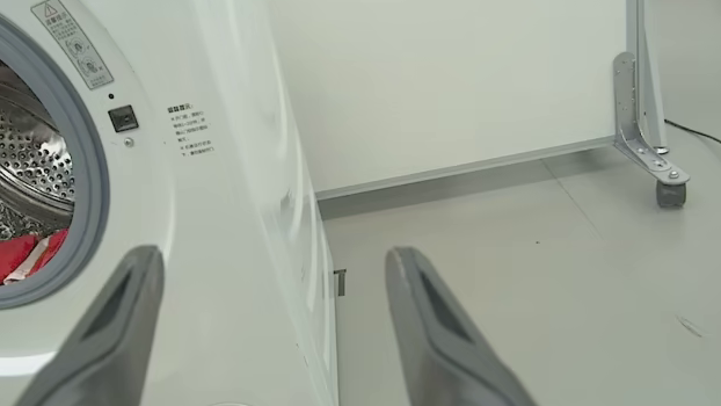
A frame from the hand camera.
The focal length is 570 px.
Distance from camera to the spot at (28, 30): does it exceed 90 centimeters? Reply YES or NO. NO
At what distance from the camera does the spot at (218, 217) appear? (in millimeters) approximately 470 millimeters
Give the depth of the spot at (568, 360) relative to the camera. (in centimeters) approximately 72.6 centimeters
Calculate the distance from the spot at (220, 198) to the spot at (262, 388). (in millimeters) approximately 211 millimeters
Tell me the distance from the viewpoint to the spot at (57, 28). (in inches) approximately 15.8 inches
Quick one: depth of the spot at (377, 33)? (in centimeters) approximately 96.2 centimeters
